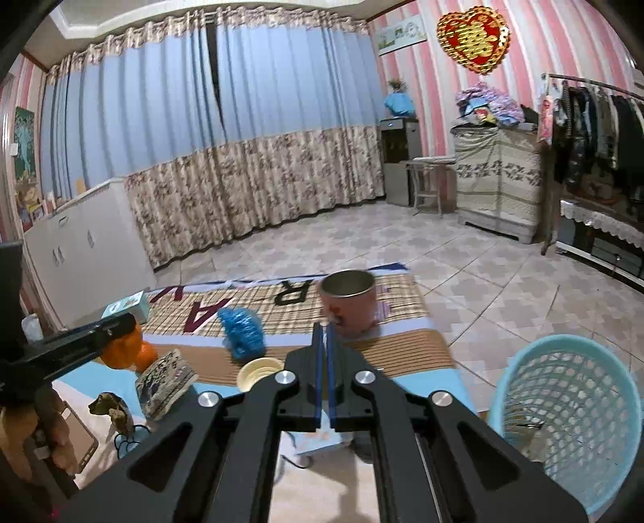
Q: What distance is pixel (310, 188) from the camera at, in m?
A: about 2.634m
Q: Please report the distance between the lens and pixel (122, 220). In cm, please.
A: about 133.0cm
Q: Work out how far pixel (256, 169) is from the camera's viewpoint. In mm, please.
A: about 2273mm
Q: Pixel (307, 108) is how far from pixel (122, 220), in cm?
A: about 206.7cm
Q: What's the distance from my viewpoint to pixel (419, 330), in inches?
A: about 12.2in
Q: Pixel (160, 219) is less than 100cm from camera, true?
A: nope
